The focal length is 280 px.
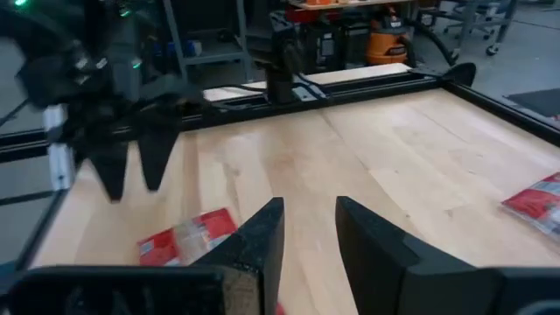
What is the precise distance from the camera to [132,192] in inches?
15.38

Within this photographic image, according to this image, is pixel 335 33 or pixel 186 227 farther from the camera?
pixel 335 33

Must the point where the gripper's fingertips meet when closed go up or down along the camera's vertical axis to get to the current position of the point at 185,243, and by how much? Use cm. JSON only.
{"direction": "down", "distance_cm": 7.1}

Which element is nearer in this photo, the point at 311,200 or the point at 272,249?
the point at 272,249

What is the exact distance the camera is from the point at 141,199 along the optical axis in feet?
1.246

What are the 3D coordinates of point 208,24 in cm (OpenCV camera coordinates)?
(-68.3, -127.3, 267.3)

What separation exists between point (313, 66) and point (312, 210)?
257.1 centimetres

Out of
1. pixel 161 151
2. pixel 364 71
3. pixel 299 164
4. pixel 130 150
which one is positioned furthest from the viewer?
pixel 364 71

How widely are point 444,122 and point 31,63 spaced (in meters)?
0.560

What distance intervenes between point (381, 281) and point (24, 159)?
23.67 inches

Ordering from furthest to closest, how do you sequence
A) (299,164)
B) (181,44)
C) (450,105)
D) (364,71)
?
(181,44) > (364,71) > (450,105) > (299,164)

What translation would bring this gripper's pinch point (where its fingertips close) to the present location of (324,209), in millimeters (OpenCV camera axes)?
(42, 43, 240)

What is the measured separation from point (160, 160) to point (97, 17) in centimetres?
15.1

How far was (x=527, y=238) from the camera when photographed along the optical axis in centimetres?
30.0

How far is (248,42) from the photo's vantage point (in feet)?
1.585

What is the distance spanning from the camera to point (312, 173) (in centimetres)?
40.5

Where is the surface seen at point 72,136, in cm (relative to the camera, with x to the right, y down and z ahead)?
(-20.9, -2.2, 28.2)

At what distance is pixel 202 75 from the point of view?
9.345ft

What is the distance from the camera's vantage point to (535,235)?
11.90 inches

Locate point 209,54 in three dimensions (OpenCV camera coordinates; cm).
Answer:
(-68.5, -99.9, 271.9)

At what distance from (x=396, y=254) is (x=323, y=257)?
0.245m

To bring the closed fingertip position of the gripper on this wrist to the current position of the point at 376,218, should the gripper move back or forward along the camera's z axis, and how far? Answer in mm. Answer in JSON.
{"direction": "back", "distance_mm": 25}

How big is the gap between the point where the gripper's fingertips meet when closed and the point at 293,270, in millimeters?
197

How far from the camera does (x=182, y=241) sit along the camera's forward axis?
0.302 m

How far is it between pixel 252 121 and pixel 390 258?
494 mm

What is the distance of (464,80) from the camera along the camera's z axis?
623mm

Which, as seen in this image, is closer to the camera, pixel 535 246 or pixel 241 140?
pixel 535 246
